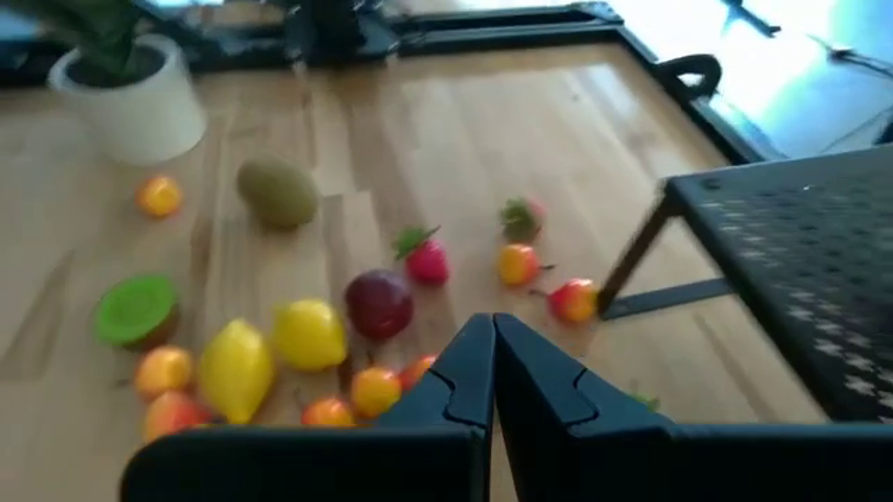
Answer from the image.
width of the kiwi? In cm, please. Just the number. 5.5
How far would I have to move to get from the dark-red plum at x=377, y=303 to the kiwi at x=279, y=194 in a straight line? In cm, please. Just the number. 12.8
